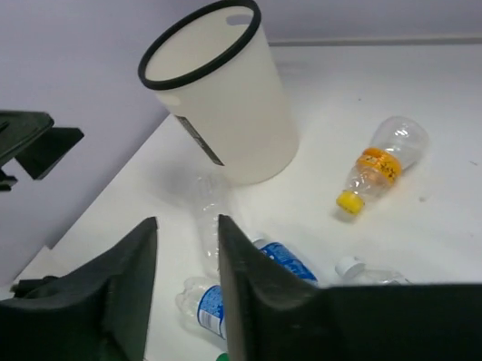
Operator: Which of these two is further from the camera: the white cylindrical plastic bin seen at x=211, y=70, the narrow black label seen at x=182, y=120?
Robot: The narrow black label is further away.
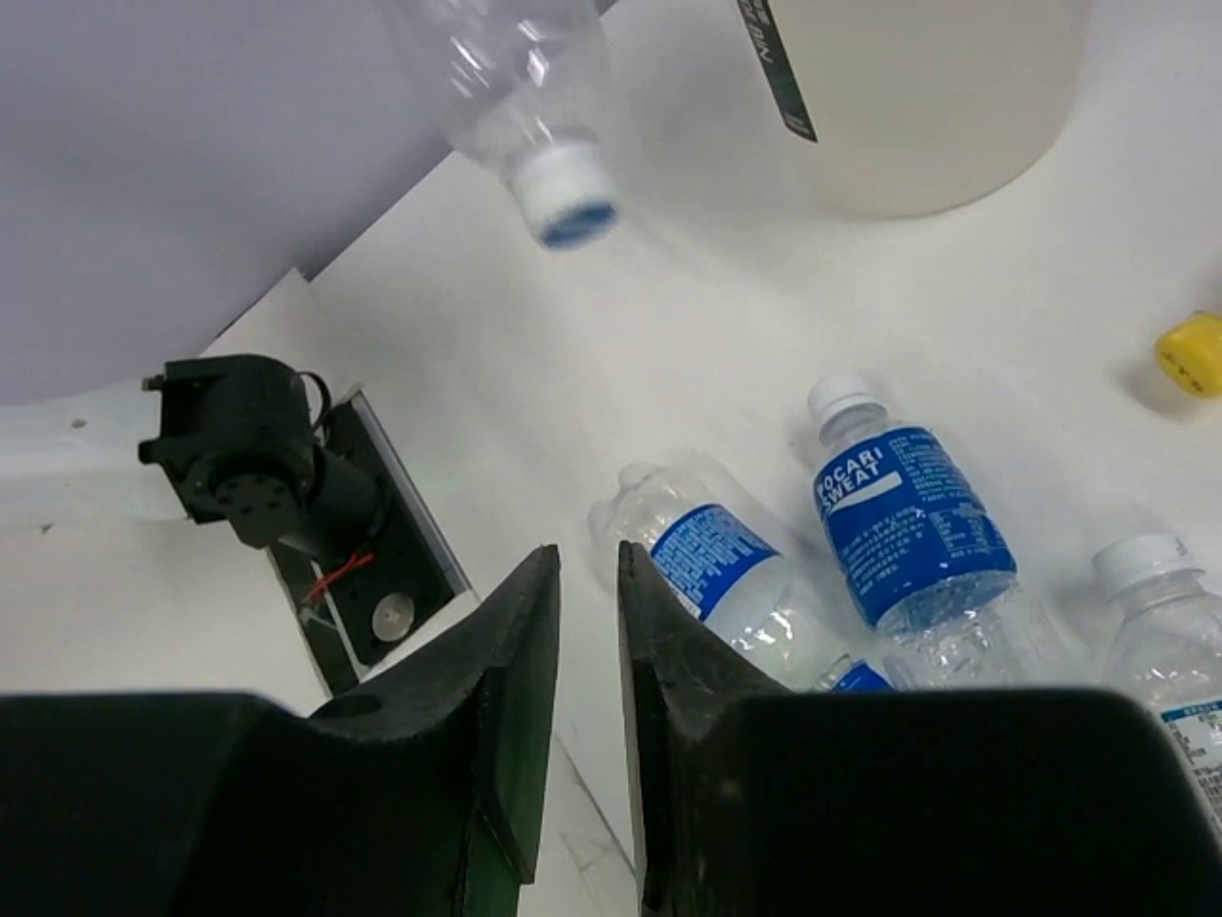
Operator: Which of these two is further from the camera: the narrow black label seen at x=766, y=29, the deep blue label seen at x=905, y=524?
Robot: The narrow black label is further away.
